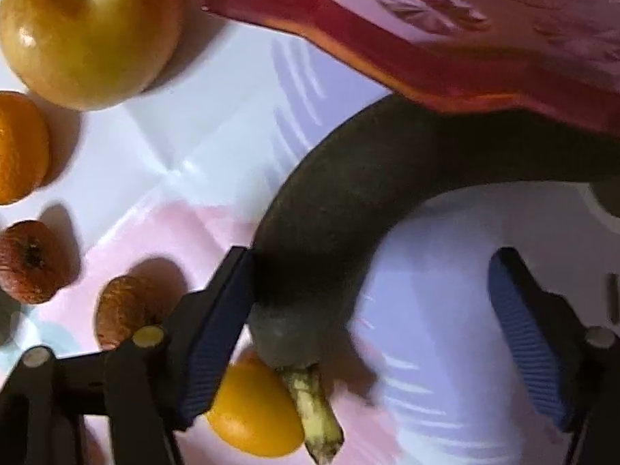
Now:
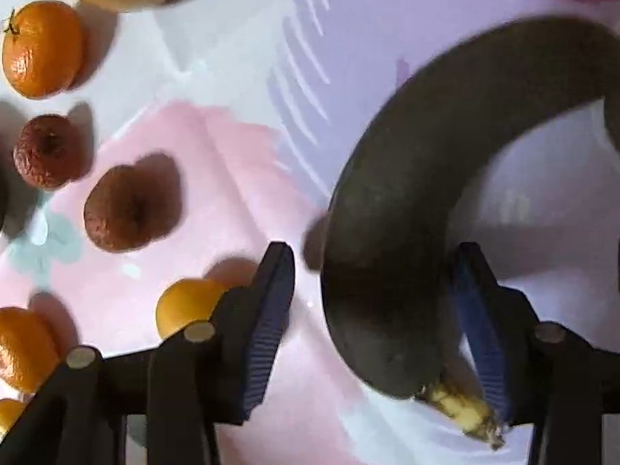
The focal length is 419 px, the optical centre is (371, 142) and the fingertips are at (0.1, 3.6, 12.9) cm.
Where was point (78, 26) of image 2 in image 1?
[40, 121]
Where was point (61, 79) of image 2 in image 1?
[30, 182]
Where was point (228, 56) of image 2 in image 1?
[218, 151]
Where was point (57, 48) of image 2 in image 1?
[22, 149]
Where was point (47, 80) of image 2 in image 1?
[16, 186]
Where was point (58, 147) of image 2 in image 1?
[43, 259]
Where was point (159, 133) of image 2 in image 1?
[155, 236]
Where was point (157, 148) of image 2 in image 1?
[155, 251]
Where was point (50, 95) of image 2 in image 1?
[20, 200]
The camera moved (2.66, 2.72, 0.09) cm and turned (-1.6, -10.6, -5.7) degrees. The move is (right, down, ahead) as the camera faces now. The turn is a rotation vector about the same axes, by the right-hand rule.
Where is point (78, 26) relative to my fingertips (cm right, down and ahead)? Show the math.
In image 1: (40, 121)
Lens distortion: noticeable, but triangulation still works here
Corrected for the turn = (40, 121) rotated by (1.6, 10.6, 5.7) degrees = (154, 87)
Disparity in x = 154 - 78 = 76 px
Pixels from centre = 154 - 371 = -217 px
Depth = (focal length * move right - pixels from centre * move ahead) / disparity = (419 * 2.66 - (-217) * 0.09) / 76 = (1114.54 - (-19.53)) / 76 = 1134.07 / 76 = 14.9 cm
Right of the camera ~ -13.2 cm
Down from the camera ~ -5.2 cm
From the fingertips = (right, down, depth) - fingertips = (-13.2, -5.2, 14.9) - (0.1, 3.6, 12.9) = (-13.3, -8.8, 2.0) cm
Between the fingers? no
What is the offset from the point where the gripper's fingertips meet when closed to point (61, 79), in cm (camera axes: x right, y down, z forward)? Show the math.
In image 1: (30, 182)
Lens distortion: noticeable, but triangulation still works here
Corrected for the turn = (30, 182) rotated by (1.6, 10.6, 5.7) degrees = (142, 140)
Disparity in x = 142 - 61 = 81 px
Pixels from centre = 142 - 371 = -229 px
Depth = (focal length * move right - pixels from centre * move ahead) / disparity = (419 * 2.66 - (-229) * 0.09) / 81 = (1114.54 - (-20.61)) / 81 = 1135.15 / 81 = 14.0 cm
Right of the camera ~ -13.1 cm
Down from the camera ~ -2.7 cm
From the fingertips = (right, down, depth) - fingertips = (-13.1, -2.7, 14.0) - (0.1, 3.6, 12.9) = (-13.2, -6.3, 1.1) cm
Between the fingers? no
